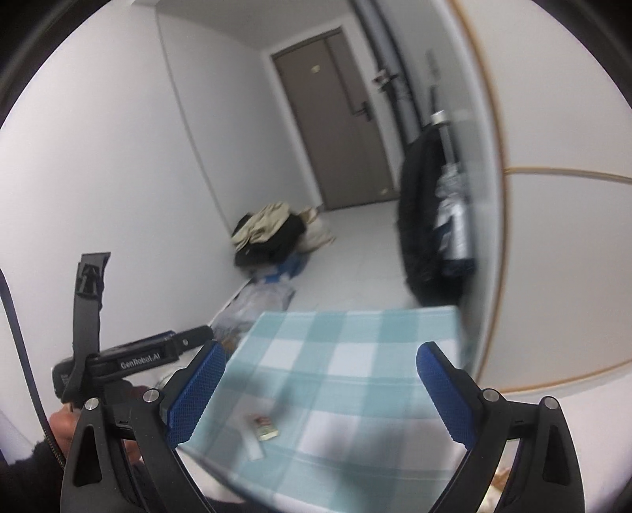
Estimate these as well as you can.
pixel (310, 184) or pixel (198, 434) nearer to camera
Pixel (198, 434)
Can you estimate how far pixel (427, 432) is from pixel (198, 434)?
15.0 inches
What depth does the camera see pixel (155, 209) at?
39.6 inches
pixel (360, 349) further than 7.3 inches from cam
Yes
